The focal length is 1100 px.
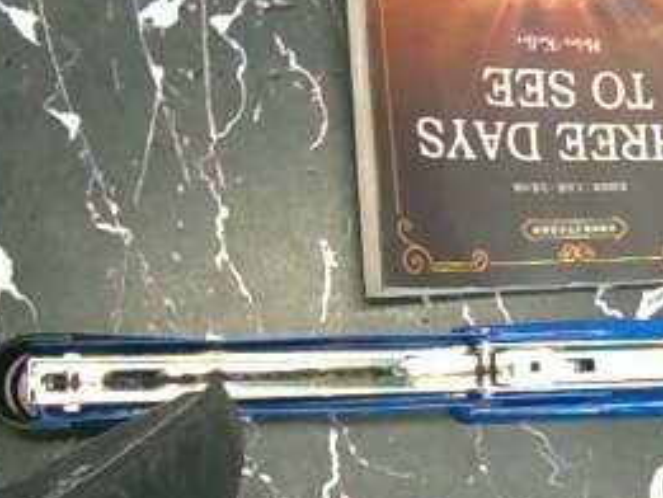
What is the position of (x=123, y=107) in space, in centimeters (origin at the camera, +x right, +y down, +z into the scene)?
(-6.3, -4.4, 37.0)

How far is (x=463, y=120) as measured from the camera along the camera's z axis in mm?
369

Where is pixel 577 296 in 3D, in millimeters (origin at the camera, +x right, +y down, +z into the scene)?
(87, 16, 379)

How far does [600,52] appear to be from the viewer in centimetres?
38.4

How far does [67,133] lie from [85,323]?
2.35 inches

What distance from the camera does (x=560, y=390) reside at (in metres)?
0.345

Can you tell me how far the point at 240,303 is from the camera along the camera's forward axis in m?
0.364

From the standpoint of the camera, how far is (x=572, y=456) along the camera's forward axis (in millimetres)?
370

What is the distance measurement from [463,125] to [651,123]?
0.071m

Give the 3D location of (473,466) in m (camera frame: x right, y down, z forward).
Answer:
(0.048, 0.073, 0.365)

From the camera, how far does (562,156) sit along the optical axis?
37.5 cm

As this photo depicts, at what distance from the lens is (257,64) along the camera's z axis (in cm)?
37.7

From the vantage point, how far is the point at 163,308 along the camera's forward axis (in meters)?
0.361

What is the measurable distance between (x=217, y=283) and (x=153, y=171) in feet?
0.133

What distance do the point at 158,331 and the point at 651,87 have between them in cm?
18.9

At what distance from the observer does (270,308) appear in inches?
14.38

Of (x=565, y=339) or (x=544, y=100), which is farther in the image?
(x=544, y=100)

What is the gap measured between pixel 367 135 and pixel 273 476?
0.368ft

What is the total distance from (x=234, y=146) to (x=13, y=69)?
0.069m
